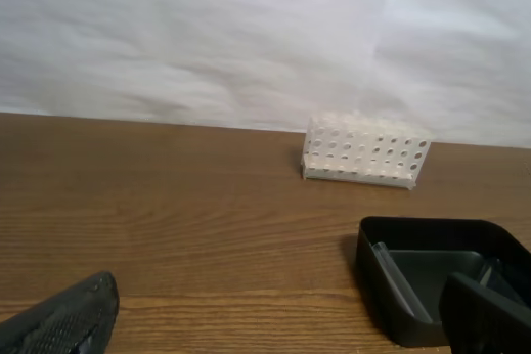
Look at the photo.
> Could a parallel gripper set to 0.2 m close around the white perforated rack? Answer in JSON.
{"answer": true}
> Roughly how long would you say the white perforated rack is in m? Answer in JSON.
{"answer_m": 0.19}
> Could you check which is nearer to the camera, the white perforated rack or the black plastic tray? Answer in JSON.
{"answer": "black plastic tray"}
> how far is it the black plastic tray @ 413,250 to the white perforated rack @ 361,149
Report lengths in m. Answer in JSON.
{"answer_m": 0.16}
